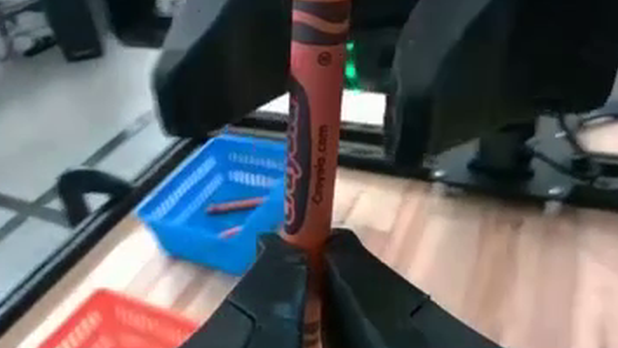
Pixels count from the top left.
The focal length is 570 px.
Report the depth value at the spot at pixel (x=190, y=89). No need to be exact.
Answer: about 9 centimeters
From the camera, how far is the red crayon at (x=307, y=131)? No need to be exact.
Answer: about 9 centimeters
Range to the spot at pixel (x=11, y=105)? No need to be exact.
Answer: about 304 centimeters
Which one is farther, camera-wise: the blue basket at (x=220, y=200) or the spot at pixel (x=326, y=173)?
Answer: the blue basket at (x=220, y=200)
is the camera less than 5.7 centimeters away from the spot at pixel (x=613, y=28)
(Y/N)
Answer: N
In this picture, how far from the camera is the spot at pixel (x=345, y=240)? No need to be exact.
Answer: about 10 centimeters
